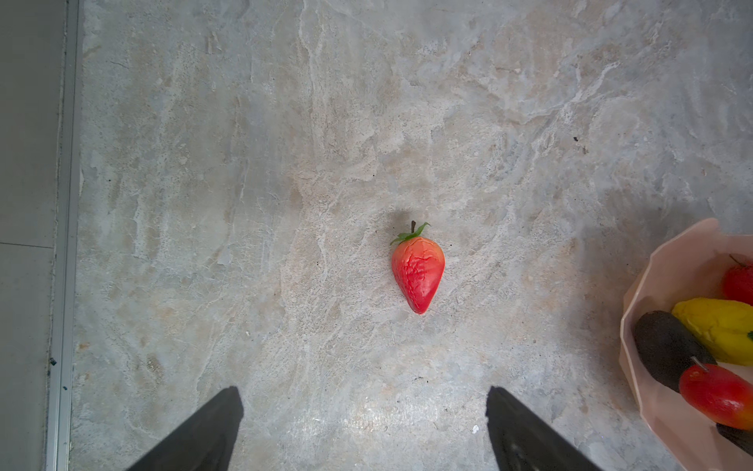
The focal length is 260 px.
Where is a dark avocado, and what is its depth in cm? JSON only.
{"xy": [668, 344], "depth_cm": 27.1}
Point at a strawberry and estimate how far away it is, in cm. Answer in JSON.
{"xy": [417, 256], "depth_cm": 26.6}
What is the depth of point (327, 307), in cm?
28.4
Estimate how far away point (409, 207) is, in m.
0.303
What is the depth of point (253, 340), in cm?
27.3
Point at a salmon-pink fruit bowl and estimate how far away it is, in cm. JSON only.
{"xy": [670, 283], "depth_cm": 32.3}
